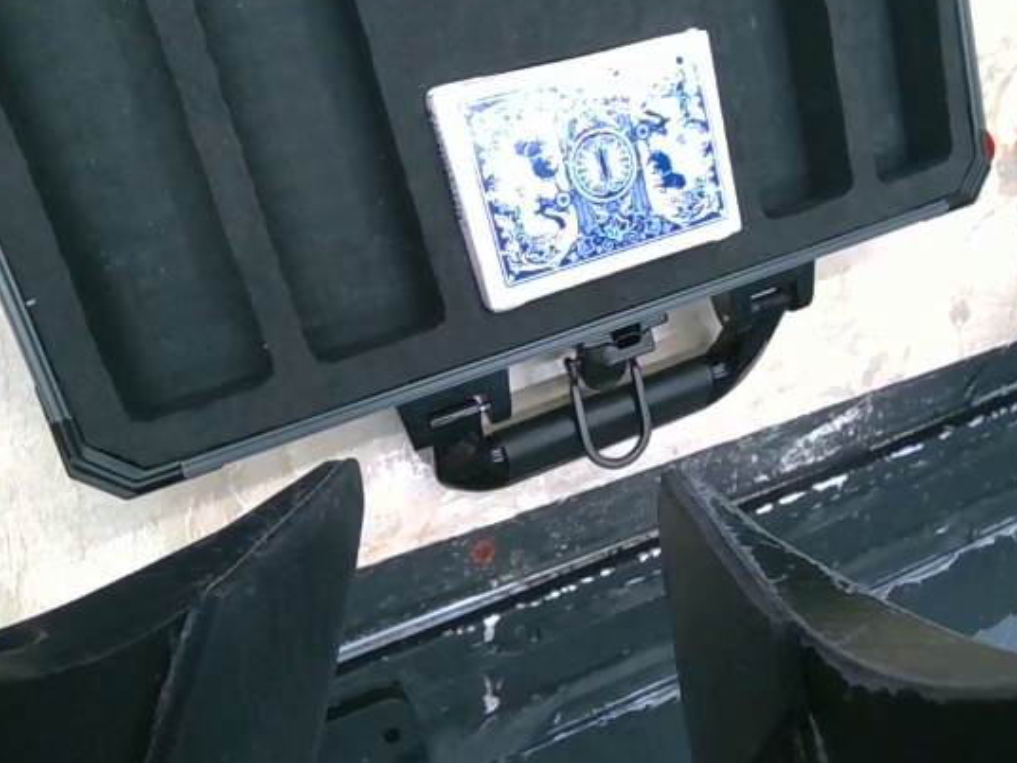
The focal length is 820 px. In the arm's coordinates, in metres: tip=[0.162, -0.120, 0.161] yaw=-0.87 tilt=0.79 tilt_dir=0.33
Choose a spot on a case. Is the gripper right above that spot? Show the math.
Case: pixel (180, 46)
Going straight down, the gripper lands at: (406, 388)
Offset right in the picture ≈ -0.059 m
Offset up in the picture ≈ 0.093 m
Picture right, in the arm's axes = (cos(yaw), sin(yaw)) = (cos(-0.87), sin(-0.87)) = (0.645, -0.764)
Picture up, in the arm's axes = (-sin(yaw), cos(yaw)) = (0.764, 0.645)
Move = offset right * picture right + offset up * picture up = -0.059 * (0.645, -0.764) + 0.093 * (0.764, 0.645) = (0.033, 0.105) m
Goal = tip + move = (0.162, -0.120) + (0.033, 0.105) = (0.195, -0.015) m
Length of the move = sqrt(0.033^2 + 0.105^2) = 0.110 m
Lined up (within 0.02 m)? 0.110 >= 0.02, so no
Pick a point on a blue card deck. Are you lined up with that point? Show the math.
Blue card deck: pixel (582, 141)
Going straight down, the gripper lands at: (406, 388)
Offset right in the picture ≈ 0.052 m
Offset up in the picture ≈ 0.074 m
Picture right, in the arm's axes = (cos(yaw), sin(yaw)) = (cos(-0.87), sin(-0.87)) = (0.645, -0.764)
Picture up, in the arm's axes = (-sin(yaw), cos(yaw)) = (0.764, 0.645)
Move = offset right * picture right + offset up * picture up = 0.052 * (0.645, -0.764) + 0.074 * (0.764, 0.645) = (0.090, 0.008) m
Goal = tip + move = (0.162, -0.120) + (0.090, 0.008) = (0.252, -0.112) m
Length of the move = sqrt(0.090^2 + 0.008^2) = 0.090 m
Lined up (within 0.02 m)? 0.090 >= 0.02, so no
